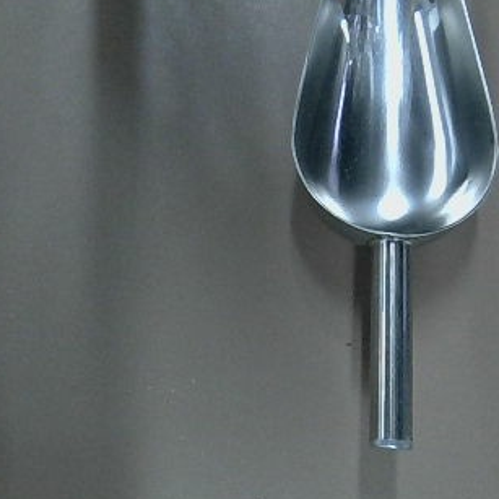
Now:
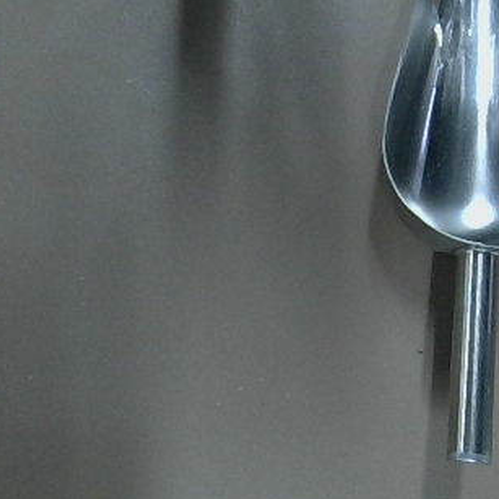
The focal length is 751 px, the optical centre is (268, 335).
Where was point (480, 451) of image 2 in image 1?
[400, 437]
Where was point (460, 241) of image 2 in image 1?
[373, 233]
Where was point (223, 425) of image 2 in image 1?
[157, 427]
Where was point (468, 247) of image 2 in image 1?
[381, 238]
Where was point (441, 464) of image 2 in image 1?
[372, 453]
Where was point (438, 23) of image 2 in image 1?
[344, 20]
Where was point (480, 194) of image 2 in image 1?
[394, 186]
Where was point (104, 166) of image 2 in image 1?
[27, 180]
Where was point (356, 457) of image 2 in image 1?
[291, 452]
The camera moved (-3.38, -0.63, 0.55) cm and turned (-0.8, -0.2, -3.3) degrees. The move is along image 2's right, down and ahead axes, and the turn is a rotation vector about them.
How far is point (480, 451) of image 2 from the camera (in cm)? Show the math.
In image 1: (400, 437)
Lens distortion: small
Without the rotation = (400, 437) rotated by (0.8, 0.2, 3.3) degrees = (397, 434)
Disparity in x = 397 - 480 = -83 px
Pixels from centre = 397 - 268 = 129 px
Depth = (focal length * move right - pixels from centre * move ahead) / disparity = (751 * (-3.38) - 129 * 0.55) / (-83) = (-2538.38 - 70.95) / (-83) = -2609.33 / (-83) = 31.4 cm
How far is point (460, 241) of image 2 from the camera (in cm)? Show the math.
In image 1: (373, 233)
Lens distortion: small
Without the rotation = (373, 233) rotated by (0.8, 0.2, 3.3) degrees = (382, 229)
Disparity in x = 382 - 460 = -78 px
Pixels from centre = 382 - 268 = 114 px
Depth = (focal length * move right - pixels from centre * move ahead) / disparity = (751 * (-3.38) - 114 * 0.55) / (-78) = (-2538.38 - 62.7) / (-78) = -2601.08 / (-78) = 33.3 cm
